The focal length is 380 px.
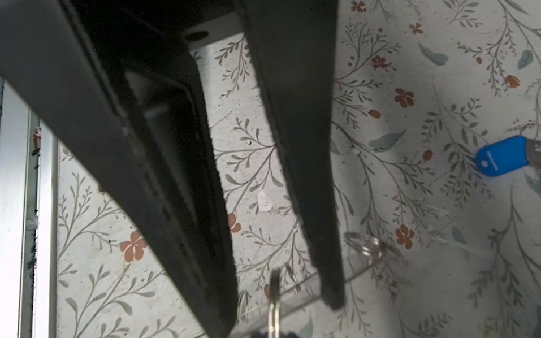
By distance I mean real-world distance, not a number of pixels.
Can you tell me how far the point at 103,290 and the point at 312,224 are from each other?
220mm

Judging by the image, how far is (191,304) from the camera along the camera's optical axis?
0.288 ft

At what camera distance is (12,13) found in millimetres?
65

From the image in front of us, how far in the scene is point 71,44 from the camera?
67 millimetres

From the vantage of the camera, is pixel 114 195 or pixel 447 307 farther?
pixel 447 307

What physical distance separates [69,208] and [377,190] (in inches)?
8.64

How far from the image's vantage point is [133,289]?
25.6cm

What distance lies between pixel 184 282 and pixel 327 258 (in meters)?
0.031

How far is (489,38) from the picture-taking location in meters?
0.323

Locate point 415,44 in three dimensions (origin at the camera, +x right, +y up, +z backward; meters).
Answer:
(0.125, 0.101, -0.320)

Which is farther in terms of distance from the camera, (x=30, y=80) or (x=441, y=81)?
(x=441, y=81)

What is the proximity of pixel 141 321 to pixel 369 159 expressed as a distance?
7.36 inches

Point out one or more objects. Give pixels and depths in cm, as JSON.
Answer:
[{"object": "bright blue oblong plastic tag", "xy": [502, 155], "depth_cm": 28.4}]

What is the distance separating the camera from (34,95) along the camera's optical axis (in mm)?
71

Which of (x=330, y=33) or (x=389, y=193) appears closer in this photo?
(x=330, y=33)

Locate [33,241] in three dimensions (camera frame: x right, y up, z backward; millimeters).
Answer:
(-165, -46, -271)

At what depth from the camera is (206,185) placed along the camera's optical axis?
10.7 cm

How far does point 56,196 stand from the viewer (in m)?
0.276
